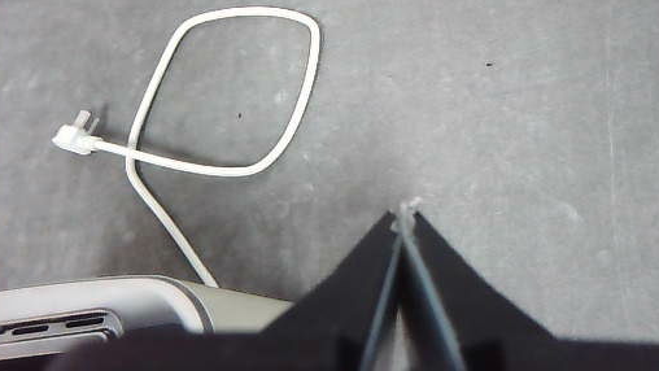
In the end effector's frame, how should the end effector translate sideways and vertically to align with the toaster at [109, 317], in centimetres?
14.2 cm to the left, 11.9 cm down

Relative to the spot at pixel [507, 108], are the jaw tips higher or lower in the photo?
lower

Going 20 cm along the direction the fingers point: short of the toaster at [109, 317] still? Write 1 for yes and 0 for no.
0

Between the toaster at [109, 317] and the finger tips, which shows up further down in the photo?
the toaster at [109, 317]

